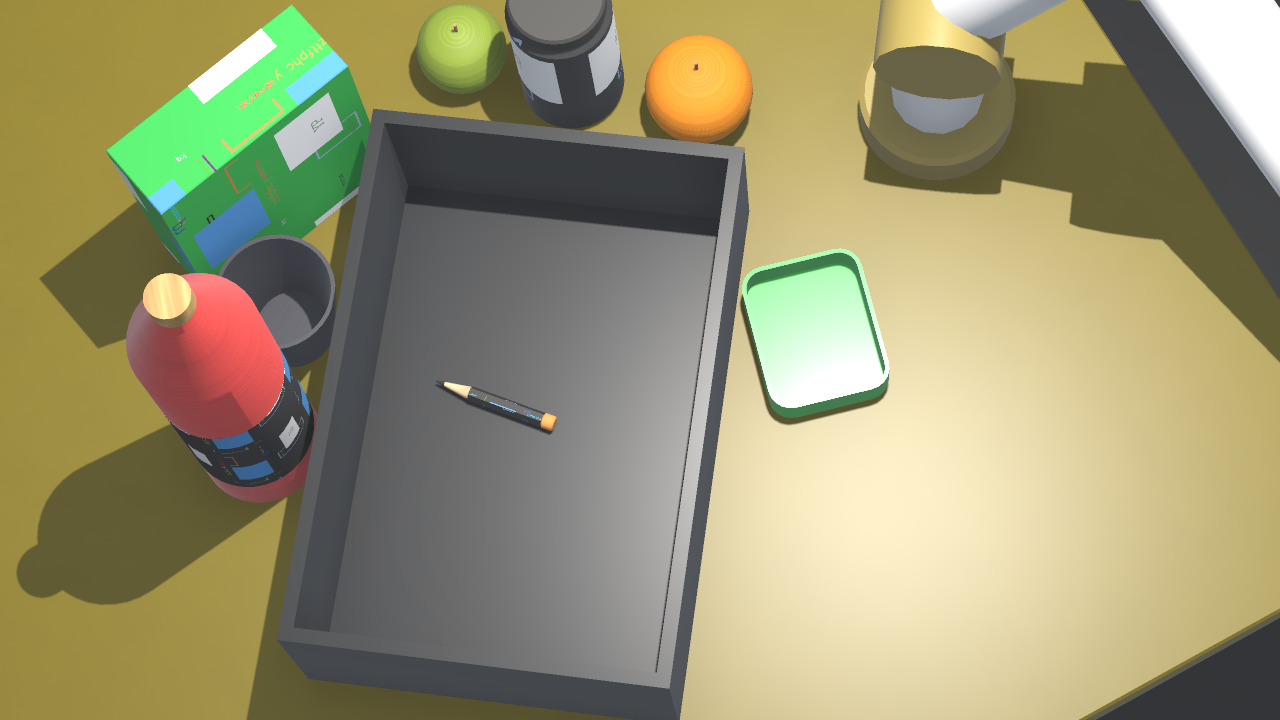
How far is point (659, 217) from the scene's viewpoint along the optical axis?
2.098m

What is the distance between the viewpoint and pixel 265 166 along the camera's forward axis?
6.499 ft

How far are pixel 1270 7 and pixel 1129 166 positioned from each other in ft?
1.091

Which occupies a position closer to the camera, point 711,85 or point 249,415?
point 249,415

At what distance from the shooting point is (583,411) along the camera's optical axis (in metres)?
2.054

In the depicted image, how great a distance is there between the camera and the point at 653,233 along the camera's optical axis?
82.44 inches

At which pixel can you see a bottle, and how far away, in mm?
(223, 384), 1827 mm

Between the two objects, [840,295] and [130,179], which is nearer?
[130,179]

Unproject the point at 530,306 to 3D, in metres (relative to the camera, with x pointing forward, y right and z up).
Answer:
(2.082, -0.079, 0.038)

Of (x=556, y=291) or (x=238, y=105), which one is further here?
(x=556, y=291)

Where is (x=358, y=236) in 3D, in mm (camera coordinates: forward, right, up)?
(1982, -193, 85)

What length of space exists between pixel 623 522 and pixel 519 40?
1.128 feet

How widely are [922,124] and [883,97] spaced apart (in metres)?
0.040

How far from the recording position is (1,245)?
6.979 ft

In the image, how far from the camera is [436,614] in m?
2.014

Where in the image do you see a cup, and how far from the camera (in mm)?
[288, 292], 2097 mm

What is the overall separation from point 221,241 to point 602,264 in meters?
0.274

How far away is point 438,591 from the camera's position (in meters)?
2.020

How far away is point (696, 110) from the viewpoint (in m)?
2.058
